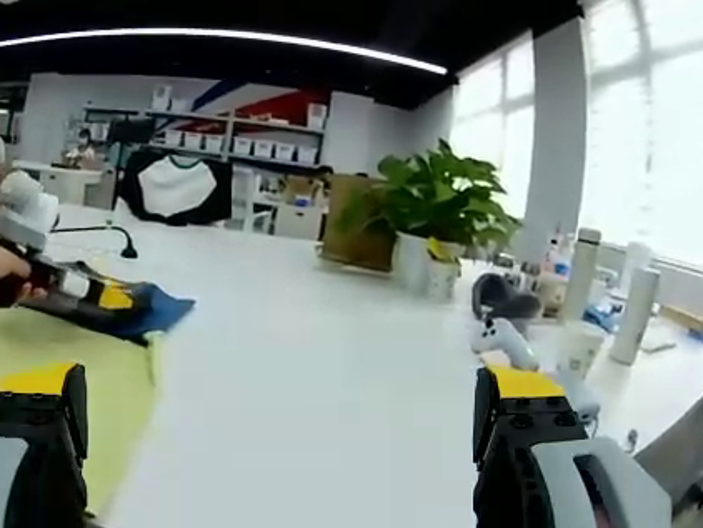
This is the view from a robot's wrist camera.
Of the spot at (95, 99) and the spot at (295, 275), the camera is farther from the spot at (95, 99).
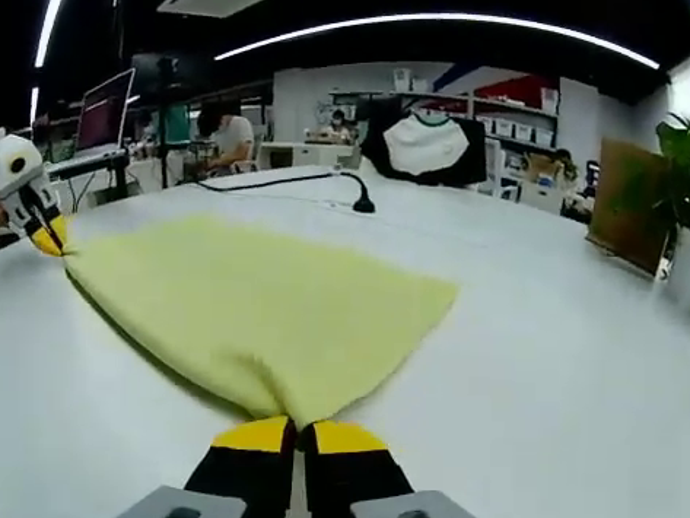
Of the spot at (336, 116) and the spot at (137, 63), the camera is farther from the spot at (336, 116).
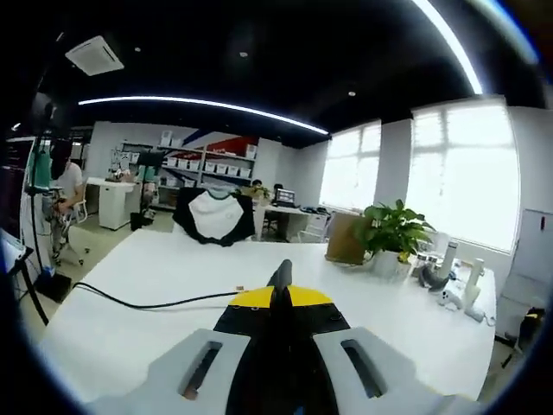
Of the spot at (408, 213) and the spot at (415, 144), the camera is farther from the spot at (415, 144).
